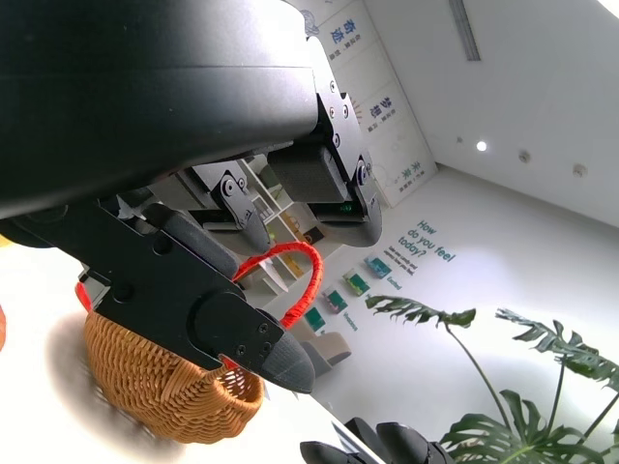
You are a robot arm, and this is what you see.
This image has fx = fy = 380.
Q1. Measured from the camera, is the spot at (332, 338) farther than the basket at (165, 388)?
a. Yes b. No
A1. a. Yes

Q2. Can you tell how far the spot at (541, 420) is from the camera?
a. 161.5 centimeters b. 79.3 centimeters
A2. a. 161.5 centimeters

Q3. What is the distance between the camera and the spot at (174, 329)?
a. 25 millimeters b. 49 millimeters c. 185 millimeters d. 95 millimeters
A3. d. 95 millimeters

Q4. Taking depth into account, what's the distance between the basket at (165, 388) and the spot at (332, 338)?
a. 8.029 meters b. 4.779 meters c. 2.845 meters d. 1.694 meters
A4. c. 2.845 meters

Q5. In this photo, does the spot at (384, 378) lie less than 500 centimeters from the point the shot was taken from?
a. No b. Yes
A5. b. Yes

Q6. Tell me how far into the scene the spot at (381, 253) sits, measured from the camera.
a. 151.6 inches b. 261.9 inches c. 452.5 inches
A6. a. 151.6 inches

